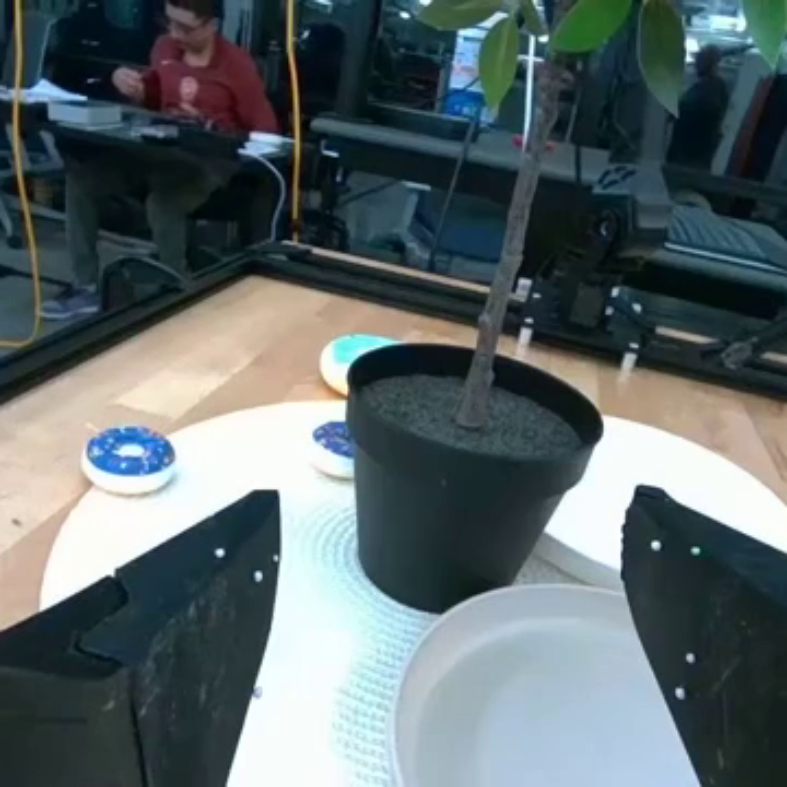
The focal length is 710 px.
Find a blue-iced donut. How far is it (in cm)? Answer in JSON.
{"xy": [130, 455], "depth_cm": 38.8}
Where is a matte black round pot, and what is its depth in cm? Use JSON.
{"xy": [455, 503], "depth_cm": 30.1}
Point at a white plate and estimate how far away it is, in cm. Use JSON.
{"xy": [527, 707], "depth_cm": 29.4}
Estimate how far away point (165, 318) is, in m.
0.636
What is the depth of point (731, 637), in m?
0.080
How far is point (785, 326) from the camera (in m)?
0.718
